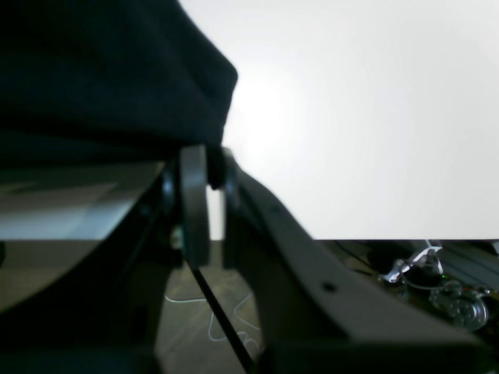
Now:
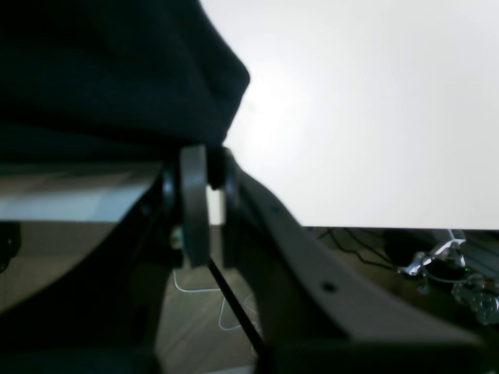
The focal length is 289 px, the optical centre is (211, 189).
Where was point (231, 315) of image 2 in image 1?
[218, 327]
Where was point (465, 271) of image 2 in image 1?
[442, 278]
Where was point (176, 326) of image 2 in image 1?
[165, 337]
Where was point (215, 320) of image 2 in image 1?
[204, 330]
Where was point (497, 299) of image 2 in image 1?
[474, 306]
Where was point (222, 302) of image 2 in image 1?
[211, 312]
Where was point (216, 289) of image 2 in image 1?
[205, 300]
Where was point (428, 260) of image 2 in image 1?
[406, 268]
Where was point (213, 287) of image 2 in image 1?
[201, 298]
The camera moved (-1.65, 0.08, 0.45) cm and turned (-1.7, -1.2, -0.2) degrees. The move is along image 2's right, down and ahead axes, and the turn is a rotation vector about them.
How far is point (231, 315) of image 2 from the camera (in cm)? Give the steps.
Same point in image 1: (218, 327)
Lens distortion: small
Without the rotation = (218, 327) rotated by (1.7, 1.2, 0.2) degrees = (223, 317)
Disparity in x = 223 − 231 = -8 px, too small to triangulate
Estimated depth ≈ 101.2 cm
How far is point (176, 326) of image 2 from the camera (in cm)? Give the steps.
Same point in image 1: (165, 337)
Lens distortion: small
Without the rotation = (165, 337) rotated by (1.7, 1.2, 0.2) degrees = (171, 326)
Disparity in x = 171 − 176 = -5 px, too small to triangulate
Estimated depth ≈ 94.5 cm
